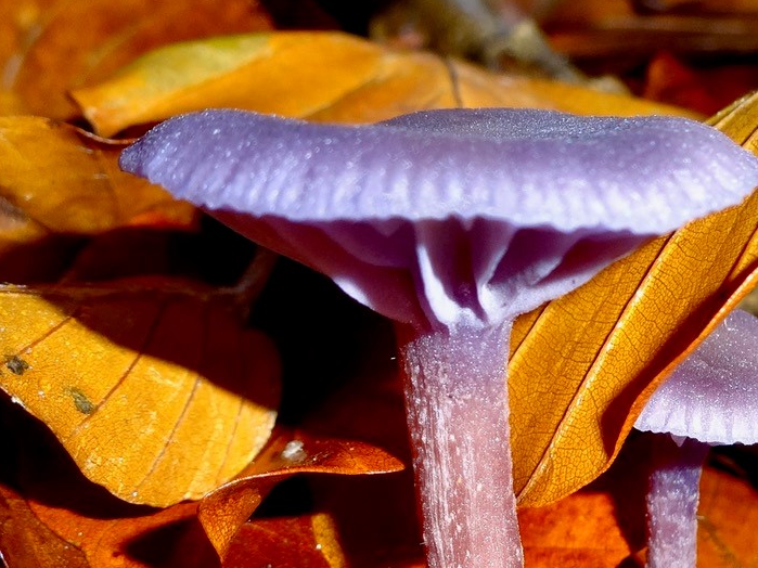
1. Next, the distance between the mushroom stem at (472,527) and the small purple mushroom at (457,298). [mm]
17 millimetres
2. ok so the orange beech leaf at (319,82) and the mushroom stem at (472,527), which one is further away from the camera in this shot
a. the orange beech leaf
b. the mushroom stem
a
